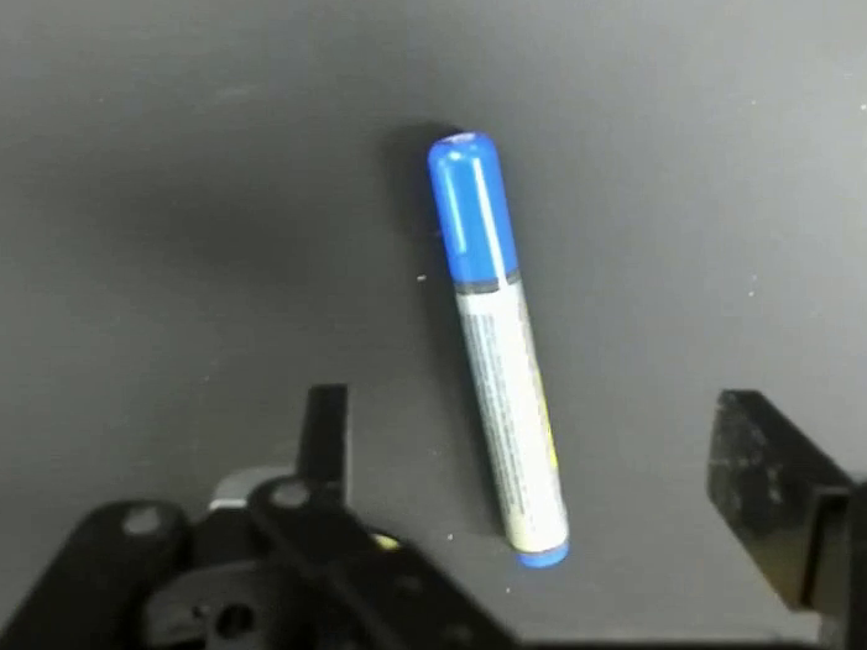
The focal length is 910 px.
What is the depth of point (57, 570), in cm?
10.5
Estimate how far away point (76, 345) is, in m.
0.246
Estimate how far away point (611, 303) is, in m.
0.263
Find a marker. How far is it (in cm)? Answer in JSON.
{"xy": [513, 412], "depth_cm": 25.6}
